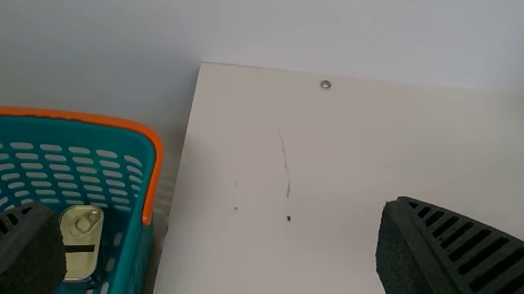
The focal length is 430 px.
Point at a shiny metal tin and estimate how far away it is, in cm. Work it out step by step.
Location: (81, 232)
Edges: (82, 205), (82, 281)
Apparent size = 281 - 205 = 76 px
True size: about 9.9 cm
Distance = focal length * true size / apparent size = 430 * 9.9 / 76 = 56.0 cm
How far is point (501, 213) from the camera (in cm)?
49.1
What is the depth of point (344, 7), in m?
0.508
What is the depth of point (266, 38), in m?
0.553
